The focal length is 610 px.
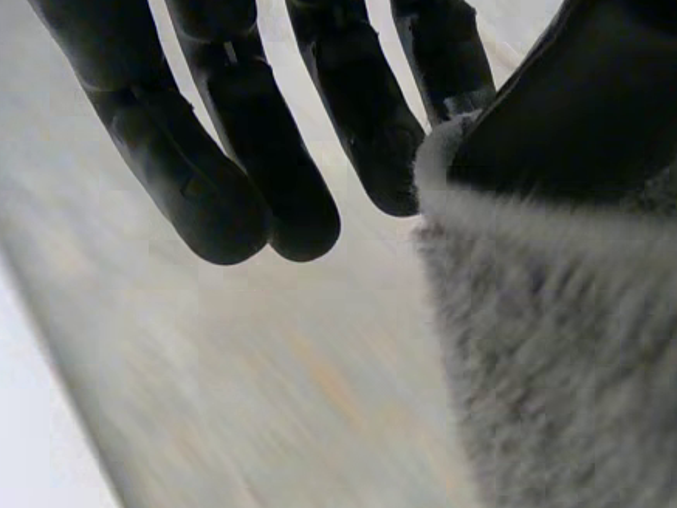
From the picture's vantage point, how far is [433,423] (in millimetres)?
516

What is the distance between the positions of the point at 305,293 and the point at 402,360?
0.384 ft

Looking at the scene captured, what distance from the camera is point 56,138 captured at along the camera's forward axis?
76.8 cm

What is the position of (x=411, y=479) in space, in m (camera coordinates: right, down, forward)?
(0.062, 0.191, 0.506)

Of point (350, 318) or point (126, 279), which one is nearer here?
point (350, 318)

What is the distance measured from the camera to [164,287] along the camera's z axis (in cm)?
64.6

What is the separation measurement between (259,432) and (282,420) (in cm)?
2.4

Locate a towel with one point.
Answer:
[676,435]

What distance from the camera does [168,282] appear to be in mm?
647

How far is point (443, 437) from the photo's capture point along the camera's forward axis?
510 mm

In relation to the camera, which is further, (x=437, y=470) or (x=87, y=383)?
(x=87, y=383)

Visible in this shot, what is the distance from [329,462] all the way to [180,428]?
0.498 ft

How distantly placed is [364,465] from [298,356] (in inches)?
4.65

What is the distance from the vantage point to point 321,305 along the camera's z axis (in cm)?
58.6

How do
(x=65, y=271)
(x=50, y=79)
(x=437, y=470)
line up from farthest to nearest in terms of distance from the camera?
(x=50, y=79), (x=65, y=271), (x=437, y=470)

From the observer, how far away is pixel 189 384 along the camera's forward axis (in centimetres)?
59.9

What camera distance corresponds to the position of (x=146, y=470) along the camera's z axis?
1.911 feet

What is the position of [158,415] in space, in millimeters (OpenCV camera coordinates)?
(-171, 156, 598)
